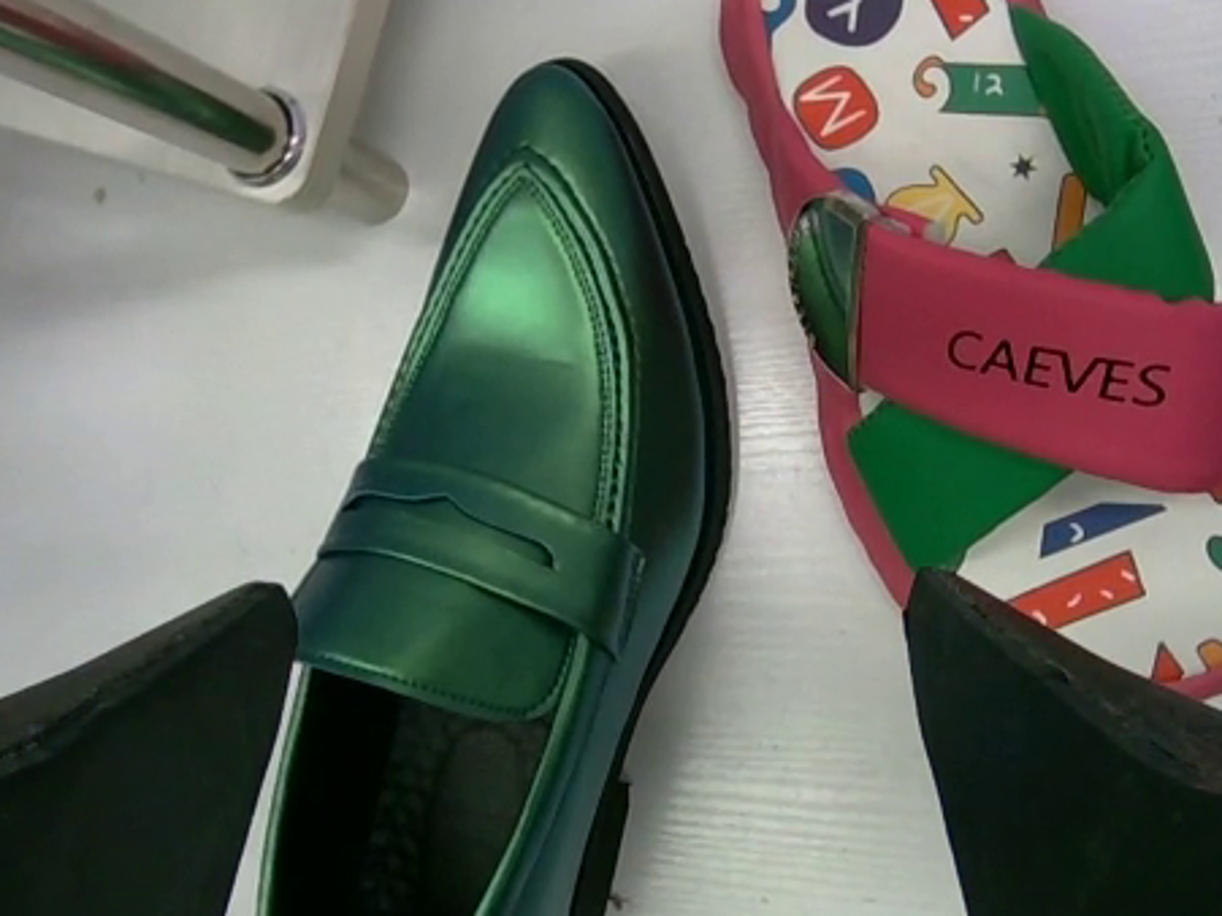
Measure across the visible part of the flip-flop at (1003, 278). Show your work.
Real size: about 9.1 cm
Endpoints: (810, 336), (1194, 221)
Size in the image = sqrt((1194 - 810)^2 + (336 - 221)^2) = 401 px
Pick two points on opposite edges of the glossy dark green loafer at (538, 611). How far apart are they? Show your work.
Real size: about 10.6 cm
Endpoints: (324, 544), (668, 652)
Size in the image = sqrt((668 - 324)^2 + (652 - 544)^2) = 361 px
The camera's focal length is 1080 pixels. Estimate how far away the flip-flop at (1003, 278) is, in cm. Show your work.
Distance from the camera = focal length * real size / size in the image = 1080 * 9.1 / 401 = 24.5 cm
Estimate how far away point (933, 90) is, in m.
0.290
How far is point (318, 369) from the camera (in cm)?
39.5
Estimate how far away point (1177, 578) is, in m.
0.271
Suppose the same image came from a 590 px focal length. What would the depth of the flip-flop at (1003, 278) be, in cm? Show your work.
Distance from the camera = focal length * real size / size in the image = 590 * 9.1 / 401 = 13.4 cm
